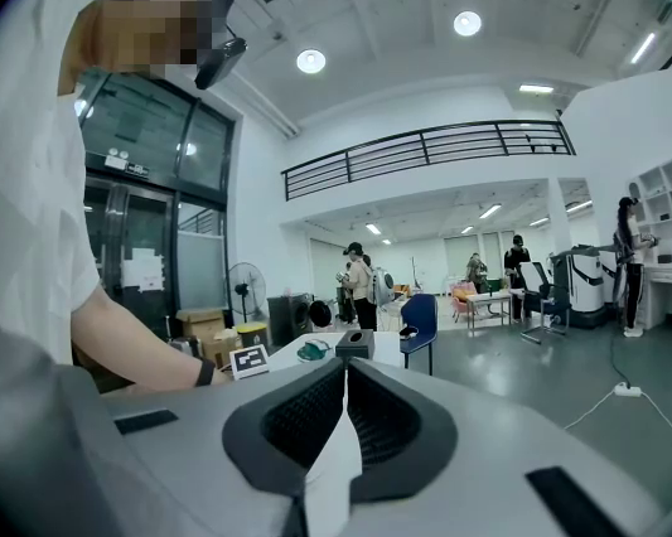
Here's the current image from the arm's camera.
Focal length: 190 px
### From this vantage point, how far off is the point at column 509, row 371 in cm? No need to be exact. Tell me briefly.
The point at column 509, row 371 appears at a camera distance of 132 cm.

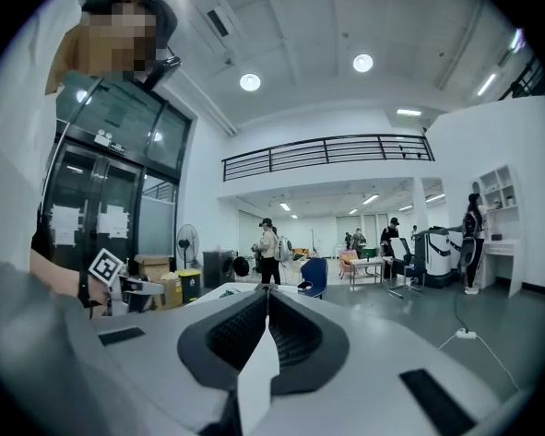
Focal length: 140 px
### From this vantage point, how far off is the point at column 326, row 251 in cm? No need to be exact. Tell me briefly.
The point at column 326, row 251 appears at a camera distance of 616 cm.

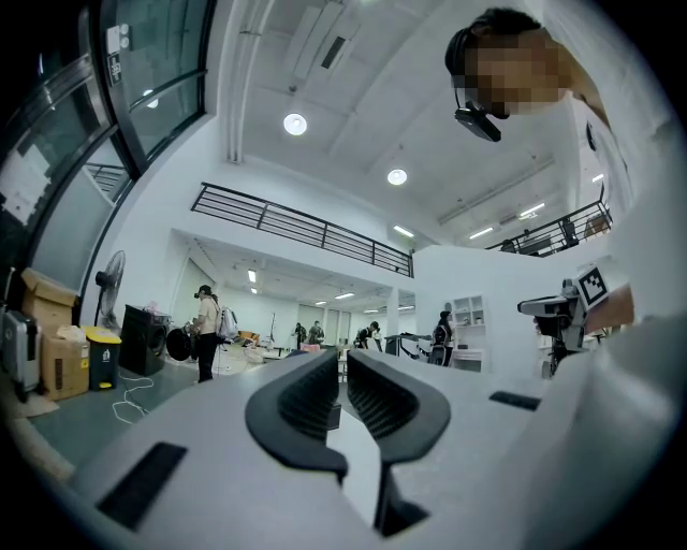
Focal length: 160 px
### From this vantage point, how far off is the point at column 448, row 231 in cm? No need to be exact. Tell me briefly.
The point at column 448, row 231 appears at a camera distance of 708 cm.

